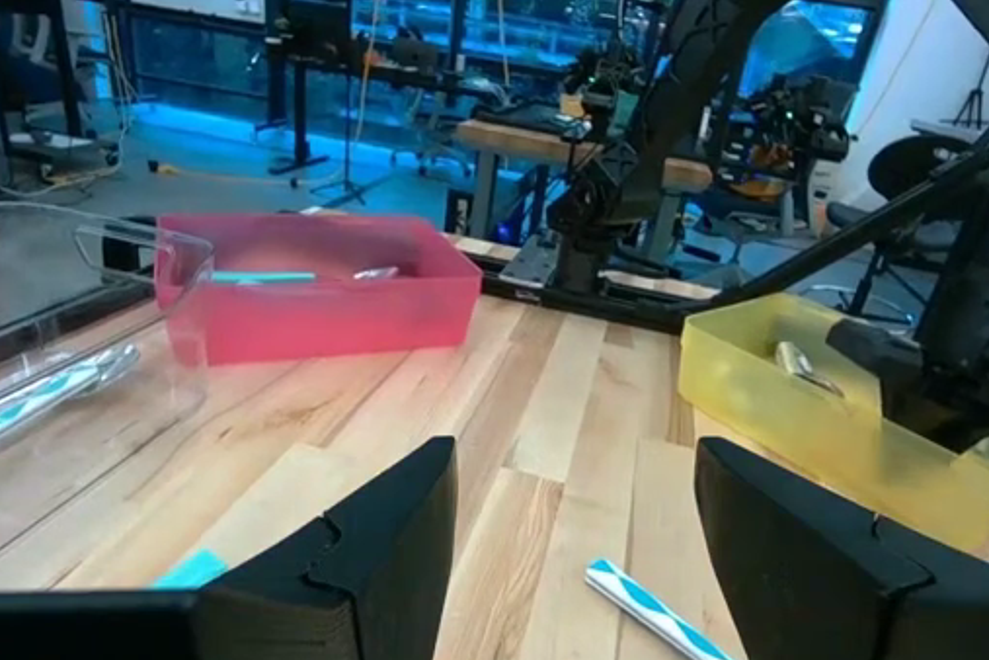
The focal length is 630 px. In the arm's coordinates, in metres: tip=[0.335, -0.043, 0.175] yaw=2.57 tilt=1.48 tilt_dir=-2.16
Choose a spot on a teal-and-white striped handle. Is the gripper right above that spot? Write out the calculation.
Teal-and-white striped handle: at (611, 582)
Spot straight below the gripper: below the picture
Error right in the picture ≈ 0.068 m
Error up in the picture ≈ 0.157 m
Picture right, in the arm's axes = (cos(yaw), sin(yaw)) = (cos(2.57), sin(2.57)) = (-0.841, 0.541)
Picture up, in the arm's axes = (-sin(yaw), cos(yaw)) = (-0.541, -0.841)
Move = error right × picture right + error up × picture up = 0.068 × (-0.841, 0.541) + 0.157 × (-0.541, -0.841) = (-0.142, -0.095) m
New position = tip + move = (0.335, -0.043) + (-0.142, -0.095) = (0.193, -0.138) m
Distance to move = √((-0.142)² + (-0.095)²) = 0.171 m
Lined up (within 0.02 m)? 0.171 ≥ 0.02, so no
